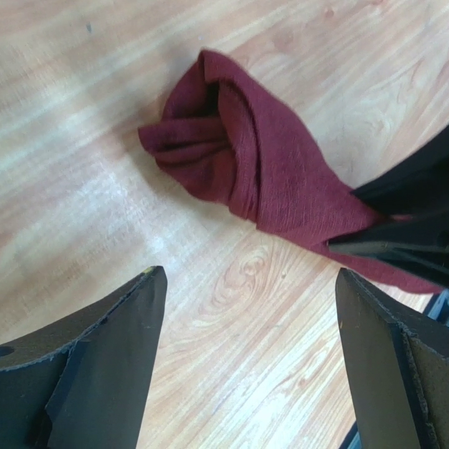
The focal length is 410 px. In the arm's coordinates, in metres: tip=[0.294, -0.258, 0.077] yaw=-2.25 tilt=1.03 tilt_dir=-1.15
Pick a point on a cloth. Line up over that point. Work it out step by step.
Cloth: at (229, 142)
Where the gripper would land: (168, 264)
Offset right in the picture ≈ 0.013 m
Offset up in the picture ≈ 0.058 m
Picture right, in the arm's axes = (cos(yaw), sin(yaw)) = (cos(-2.25), sin(-2.25)) = (-0.628, -0.778)
Picture up, in the arm's axes = (-sin(yaw), cos(yaw)) = (0.778, -0.628)
Move = offset right × picture right + offset up × picture up = 0.013 × (-0.628, -0.778) + 0.058 × (0.778, -0.628) = (0.037, -0.047) m
New position = tip + move = (0.294, -0.258) + (0.037, -0.047) = (0.331, -0.305) m
Length of the move = √(0.037² + (-0.047)²) = 0.060 m
Already lined up (within 0.02 m)? 0.060 ≥ 0.02, so no
